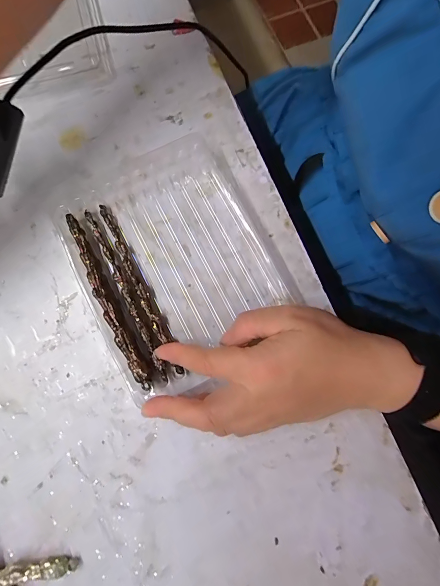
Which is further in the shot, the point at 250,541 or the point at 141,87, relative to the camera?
the point at 141,87

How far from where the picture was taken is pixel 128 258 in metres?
0.259

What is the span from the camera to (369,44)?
184mm

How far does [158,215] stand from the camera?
0.276 metres

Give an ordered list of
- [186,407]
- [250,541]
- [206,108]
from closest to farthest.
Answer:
1. [186,407]
2. [250,541]
3. [206,108]

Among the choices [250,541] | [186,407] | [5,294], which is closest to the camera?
[186,407]

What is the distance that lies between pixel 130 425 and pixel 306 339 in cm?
14.9

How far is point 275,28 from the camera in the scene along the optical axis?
46.93 inches

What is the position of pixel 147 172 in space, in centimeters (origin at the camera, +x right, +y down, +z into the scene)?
(-6.4, -10.8, 28.3)

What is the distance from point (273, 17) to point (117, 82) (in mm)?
1266

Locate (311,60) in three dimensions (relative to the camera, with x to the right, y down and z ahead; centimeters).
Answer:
(34.5, -87.3, 119.4)

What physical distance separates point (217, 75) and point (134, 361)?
0.902 ft

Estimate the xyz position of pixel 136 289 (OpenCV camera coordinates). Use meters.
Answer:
(-0.066, -0.003, 0.251)

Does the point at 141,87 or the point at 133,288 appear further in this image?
the point at 141,87

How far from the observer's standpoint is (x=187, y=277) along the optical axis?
0.866ft

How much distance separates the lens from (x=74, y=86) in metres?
0.301

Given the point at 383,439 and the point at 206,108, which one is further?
the point at 206,108

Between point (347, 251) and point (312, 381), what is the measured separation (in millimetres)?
190

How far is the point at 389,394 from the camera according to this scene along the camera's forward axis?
0.689 feet

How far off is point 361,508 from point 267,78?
1.636ft

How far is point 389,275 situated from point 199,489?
0.265m

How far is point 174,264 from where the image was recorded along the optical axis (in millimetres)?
266

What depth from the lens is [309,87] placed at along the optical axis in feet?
1.305
